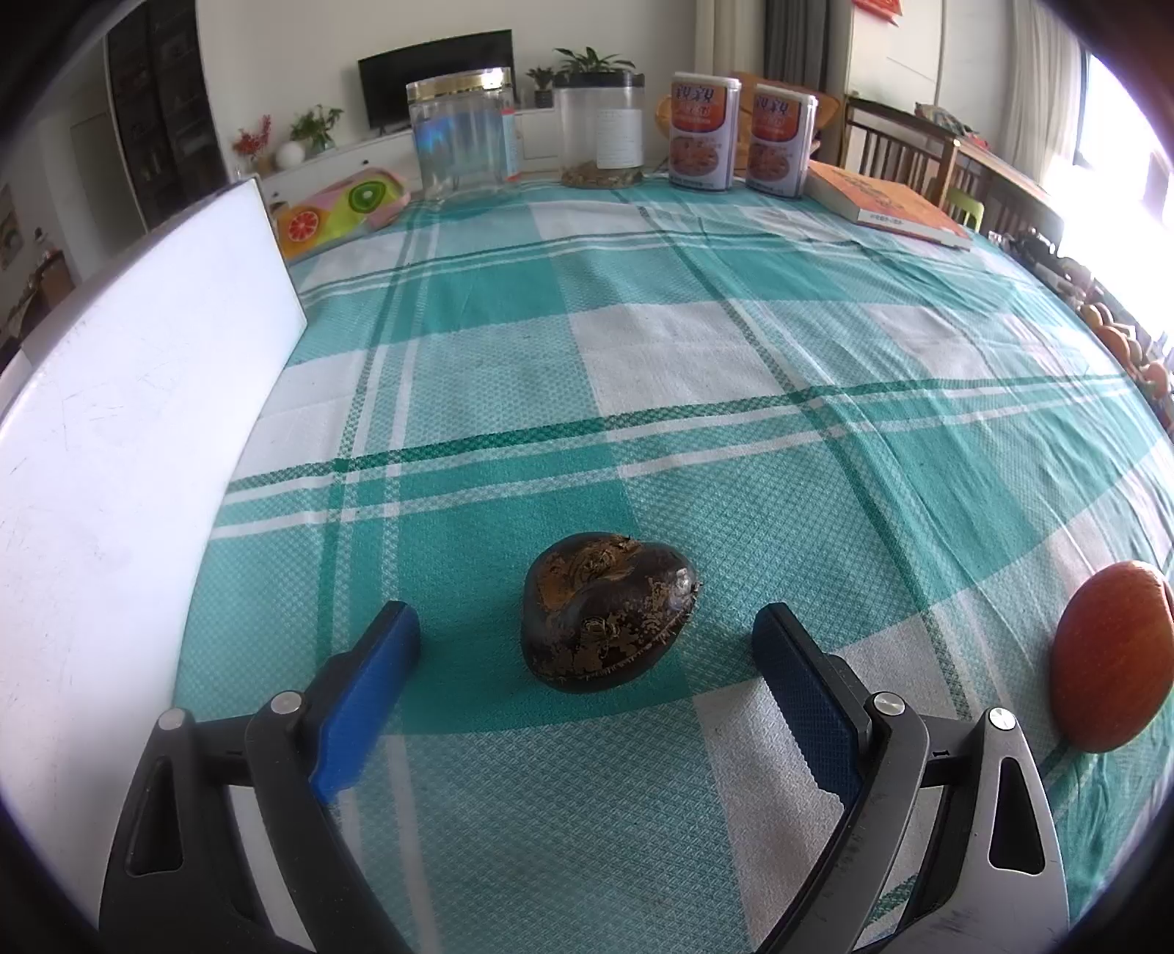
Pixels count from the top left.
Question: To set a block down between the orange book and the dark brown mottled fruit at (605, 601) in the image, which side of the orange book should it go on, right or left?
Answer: Left.

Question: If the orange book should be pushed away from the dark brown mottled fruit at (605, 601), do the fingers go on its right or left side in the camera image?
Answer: Left.

